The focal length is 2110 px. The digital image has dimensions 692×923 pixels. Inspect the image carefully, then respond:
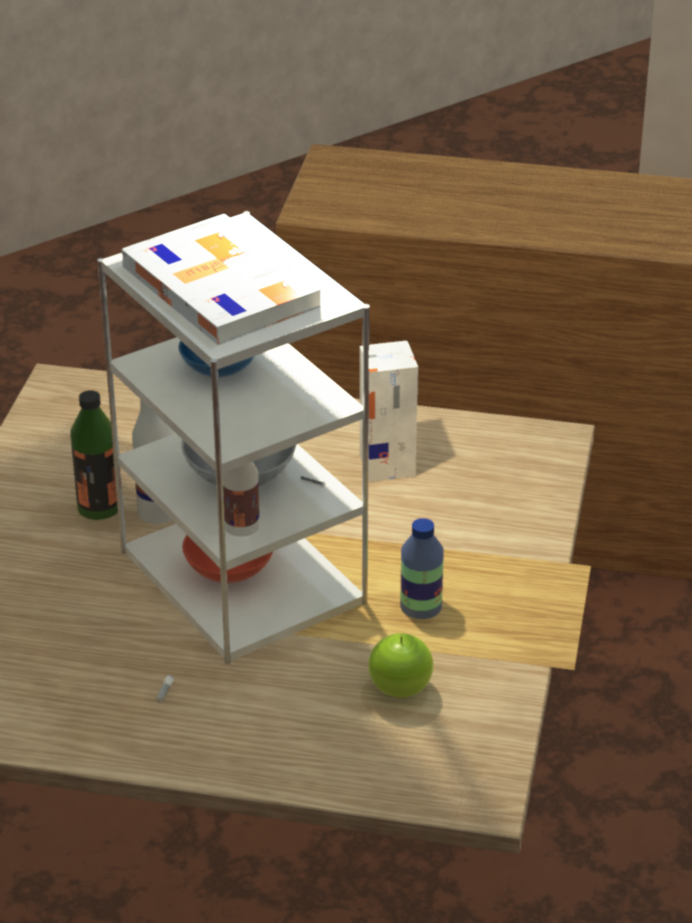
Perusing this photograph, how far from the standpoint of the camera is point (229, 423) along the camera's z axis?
266.7 centimetres

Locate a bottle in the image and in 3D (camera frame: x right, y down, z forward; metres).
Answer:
(93, 460), at (-0.356, -0.002, 2.971)

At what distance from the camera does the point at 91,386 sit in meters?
3.313

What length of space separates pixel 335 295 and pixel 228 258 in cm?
14.5

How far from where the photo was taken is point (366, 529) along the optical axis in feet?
9.193

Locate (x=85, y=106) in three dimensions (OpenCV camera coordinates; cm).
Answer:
(-65.5, -89.0, 528.9)

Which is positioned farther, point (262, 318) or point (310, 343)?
point (310, 343)

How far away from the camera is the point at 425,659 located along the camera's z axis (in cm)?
269.4

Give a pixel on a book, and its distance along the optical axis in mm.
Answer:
(222,278), 2605 mm

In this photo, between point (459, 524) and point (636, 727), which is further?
point (636, 727)

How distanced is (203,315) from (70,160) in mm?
2914

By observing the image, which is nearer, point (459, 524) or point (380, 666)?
point (380, 666)

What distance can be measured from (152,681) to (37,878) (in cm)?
103.2

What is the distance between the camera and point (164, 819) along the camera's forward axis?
148.00 inches

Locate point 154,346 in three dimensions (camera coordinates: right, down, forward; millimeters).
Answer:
(-255, -153, 2812)

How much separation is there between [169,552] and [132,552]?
53mm

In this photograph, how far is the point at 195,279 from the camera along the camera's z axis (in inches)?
102.49

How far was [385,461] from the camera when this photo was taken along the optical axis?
309.0 cm

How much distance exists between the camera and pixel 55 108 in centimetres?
523.8
